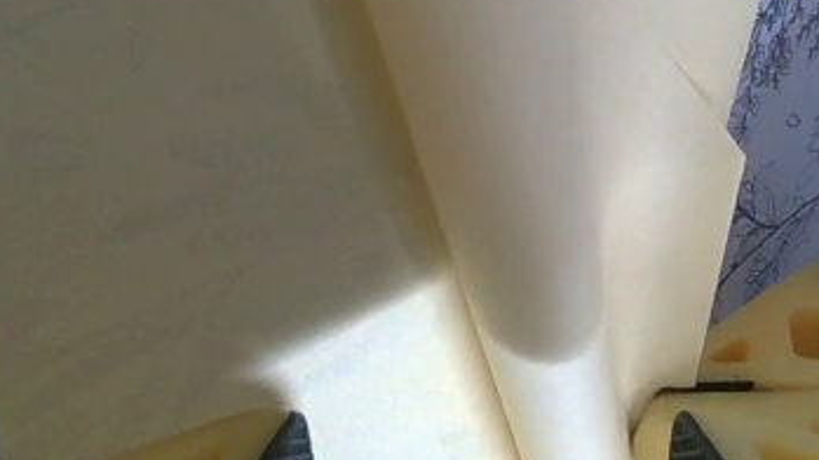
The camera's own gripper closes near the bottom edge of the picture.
In order to align with the plane near (301, 22), should the arm translate left or right?
(A) right (B) left
(B)
What's the along-axis gap between the gripper tips and the plane near (301, 22)?
0.6 cm
how far up or down should you move the gripper, in its own frame, to line up on the plane near (301, 22)?
(A) 4.5 cm down (B) 4.5 cm up
(B)
